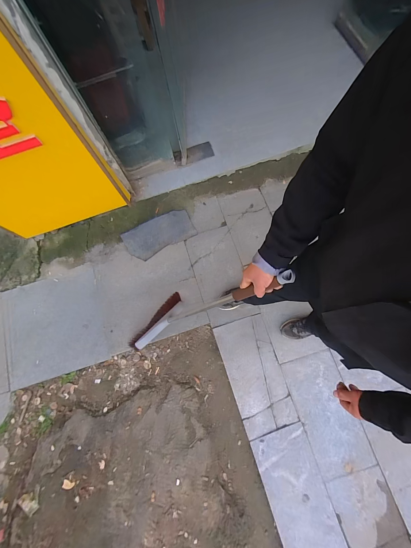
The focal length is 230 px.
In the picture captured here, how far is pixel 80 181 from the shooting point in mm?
1227

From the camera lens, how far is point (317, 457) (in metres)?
1.22

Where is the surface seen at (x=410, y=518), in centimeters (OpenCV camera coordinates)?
(100.3, 119.9, 111.7)

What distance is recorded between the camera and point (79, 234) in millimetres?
1465

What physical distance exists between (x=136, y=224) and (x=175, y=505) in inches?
60.86

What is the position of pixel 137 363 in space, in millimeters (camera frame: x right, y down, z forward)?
(-400, 524, 1334)

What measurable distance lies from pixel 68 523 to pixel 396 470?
5.457 ft

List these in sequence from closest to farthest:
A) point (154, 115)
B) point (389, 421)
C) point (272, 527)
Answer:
1. point (389, 421)
2. point (272, 527)
3. point (154, 115)

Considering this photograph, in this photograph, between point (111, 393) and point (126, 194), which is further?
point (126, 194)

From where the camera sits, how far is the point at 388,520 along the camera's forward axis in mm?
1132

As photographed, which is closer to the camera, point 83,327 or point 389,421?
point 389,421

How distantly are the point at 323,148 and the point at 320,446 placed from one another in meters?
1.49

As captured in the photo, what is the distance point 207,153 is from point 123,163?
1.925 feet

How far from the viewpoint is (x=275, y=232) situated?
19.70 inches

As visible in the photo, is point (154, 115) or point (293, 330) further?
point (154, 115)

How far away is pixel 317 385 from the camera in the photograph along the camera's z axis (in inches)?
50.83

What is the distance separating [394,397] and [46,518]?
1595mm

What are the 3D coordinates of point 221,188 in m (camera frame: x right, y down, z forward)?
(0.112, -0.587, 1.572)

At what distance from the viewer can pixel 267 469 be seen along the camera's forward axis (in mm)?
1177

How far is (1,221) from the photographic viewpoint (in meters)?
1.28

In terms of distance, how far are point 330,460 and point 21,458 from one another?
1627mm

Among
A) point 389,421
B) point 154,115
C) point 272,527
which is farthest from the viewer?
point 154,115

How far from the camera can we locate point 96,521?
1097mm
